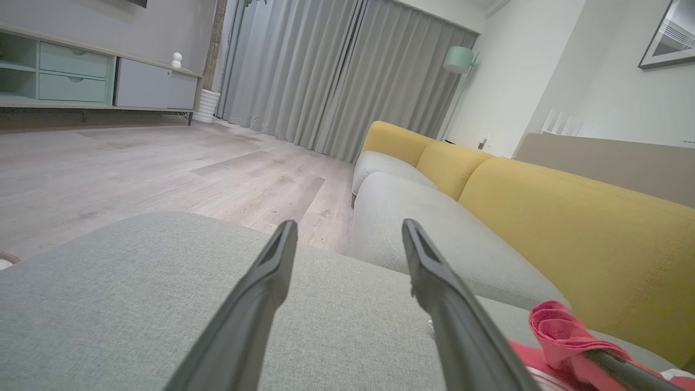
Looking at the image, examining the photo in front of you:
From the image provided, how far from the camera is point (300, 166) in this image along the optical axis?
255.5 centimetres

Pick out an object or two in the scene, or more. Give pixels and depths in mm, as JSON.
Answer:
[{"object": "yellow backrest", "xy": [570, 217], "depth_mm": 833}, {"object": "garment", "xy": [560, 332], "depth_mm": 242}]

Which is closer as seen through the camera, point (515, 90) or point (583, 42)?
point (583, 42)

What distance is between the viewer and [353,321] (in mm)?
292

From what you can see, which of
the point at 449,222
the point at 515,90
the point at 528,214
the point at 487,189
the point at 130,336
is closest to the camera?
the point at 130,336

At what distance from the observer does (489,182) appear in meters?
1.390

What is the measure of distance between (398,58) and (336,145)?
4.373ft

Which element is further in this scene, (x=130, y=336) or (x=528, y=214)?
(x=528, y=214)

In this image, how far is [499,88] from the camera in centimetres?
223.3

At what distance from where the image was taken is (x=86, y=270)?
25.2cm

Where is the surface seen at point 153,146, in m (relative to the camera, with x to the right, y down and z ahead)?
(-1.274, -0.398, 1.723)

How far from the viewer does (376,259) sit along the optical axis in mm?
667

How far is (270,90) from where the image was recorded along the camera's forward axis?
3.478m

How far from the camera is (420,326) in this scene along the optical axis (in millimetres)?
319

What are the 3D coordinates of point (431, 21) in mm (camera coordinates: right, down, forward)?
(1036, -2258, 3181)

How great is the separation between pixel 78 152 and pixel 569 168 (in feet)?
8.037

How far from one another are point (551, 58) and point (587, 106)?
15.04 inches

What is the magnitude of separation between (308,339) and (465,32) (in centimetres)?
402.4
